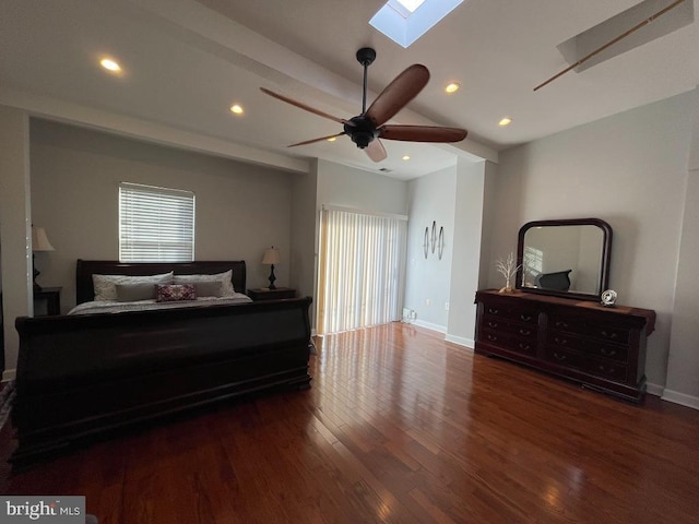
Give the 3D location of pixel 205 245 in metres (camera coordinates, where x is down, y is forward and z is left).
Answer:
(-0.26, 4.20, 2.20)

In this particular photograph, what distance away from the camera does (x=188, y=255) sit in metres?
4.08

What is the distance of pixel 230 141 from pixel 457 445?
428 centimetres

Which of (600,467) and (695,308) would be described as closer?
(600,467)

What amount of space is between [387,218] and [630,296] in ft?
11.1

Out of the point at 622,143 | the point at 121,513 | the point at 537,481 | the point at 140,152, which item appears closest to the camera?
the point at 121,513

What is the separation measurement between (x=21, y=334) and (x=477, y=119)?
13.9ft

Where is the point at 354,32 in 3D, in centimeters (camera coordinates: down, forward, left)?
(-156, 186, -3)

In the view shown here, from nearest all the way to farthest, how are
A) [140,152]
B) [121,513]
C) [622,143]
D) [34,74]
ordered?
[121,513] → [34,74] → [622,143] → [140,152]

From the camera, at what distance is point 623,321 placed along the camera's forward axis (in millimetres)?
2594

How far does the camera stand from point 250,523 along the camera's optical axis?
4.42 ft

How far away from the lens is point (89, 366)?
1.85 metres

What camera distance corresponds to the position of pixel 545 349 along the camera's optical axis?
312 centimetres

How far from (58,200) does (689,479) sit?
6119 mm

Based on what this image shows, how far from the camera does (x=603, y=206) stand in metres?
3.11

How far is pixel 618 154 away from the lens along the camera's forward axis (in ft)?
9.80

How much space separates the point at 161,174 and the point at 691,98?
5960mm

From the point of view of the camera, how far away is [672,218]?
2699 millimetres

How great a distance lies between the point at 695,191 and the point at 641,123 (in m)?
0.86

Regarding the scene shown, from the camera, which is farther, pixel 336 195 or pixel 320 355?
pixel 336 195

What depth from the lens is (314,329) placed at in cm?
438

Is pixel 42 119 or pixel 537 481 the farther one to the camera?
pixel 42 119

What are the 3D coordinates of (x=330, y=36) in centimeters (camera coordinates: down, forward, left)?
(-157, 190, 13)
